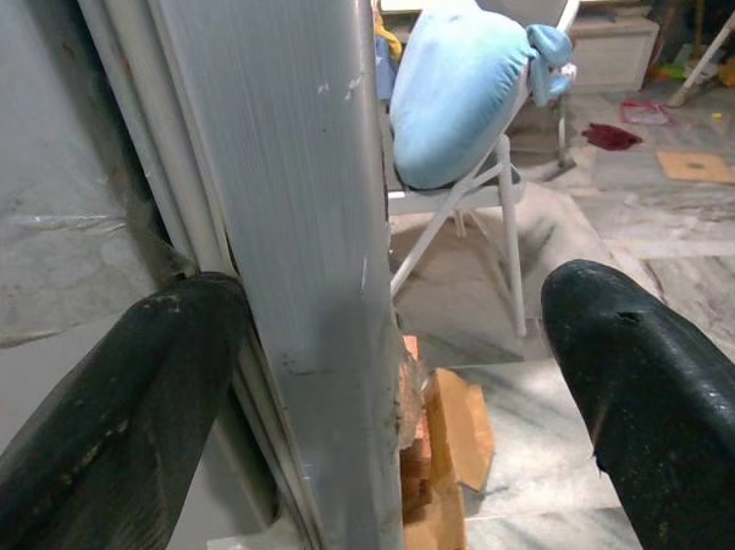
[request] Range to the spot at (94, 349)? In cm, please. Return JSON.
[reply] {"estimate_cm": 7.4}
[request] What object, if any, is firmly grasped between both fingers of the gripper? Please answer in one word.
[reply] Nothing
[request] Tell me which of the spot at (318, 353) and the grey metal fridge door near (288, 222) is more distant from the lens. Return JSON.
[reply] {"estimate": "spot at (318, 353)"}
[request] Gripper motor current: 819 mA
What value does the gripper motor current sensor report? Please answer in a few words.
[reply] 819 mA
[request] 20 cm — is the spot at (639, 377) closer than that to the camera? Return JSON.
[reply] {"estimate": true}
[request] If you stretched a string from the spot at (94, 349) straight to the grey metal fridge door near (288, 222), how long would it be? In cm, please. Return JSON.
[reply] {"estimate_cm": 3.8}
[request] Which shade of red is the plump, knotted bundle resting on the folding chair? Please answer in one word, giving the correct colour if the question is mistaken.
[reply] Blue
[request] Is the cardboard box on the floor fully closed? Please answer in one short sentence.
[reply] No, the cardboard box is open.
